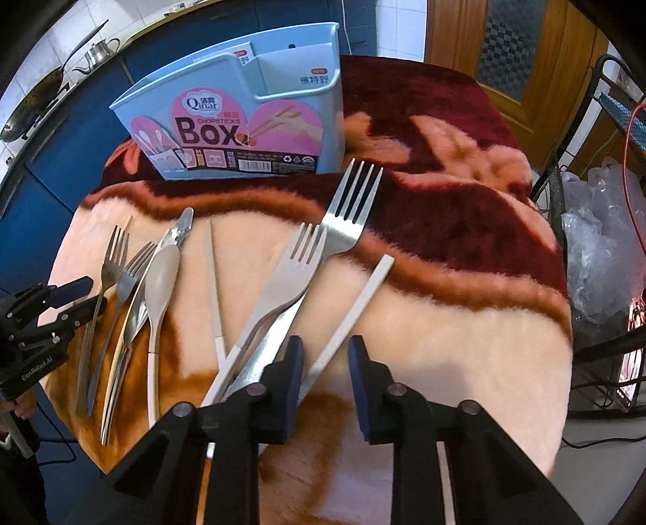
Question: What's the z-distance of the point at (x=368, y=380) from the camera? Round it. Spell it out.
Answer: Nine centimetres.

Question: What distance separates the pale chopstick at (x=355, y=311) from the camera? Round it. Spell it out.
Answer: Thirteen centimetres.

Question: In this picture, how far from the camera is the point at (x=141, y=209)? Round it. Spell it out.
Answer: Nineteen centimetres.

